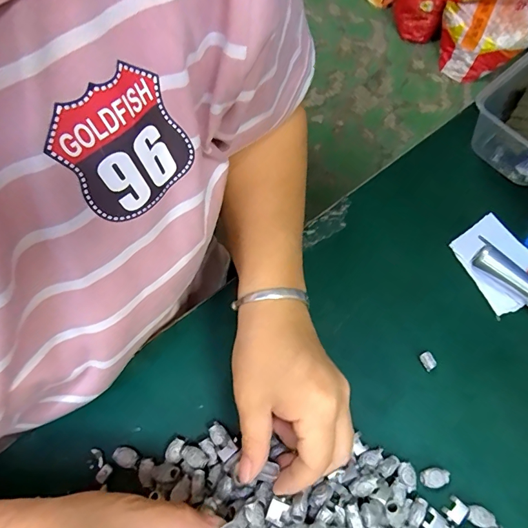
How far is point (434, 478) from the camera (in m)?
0.286
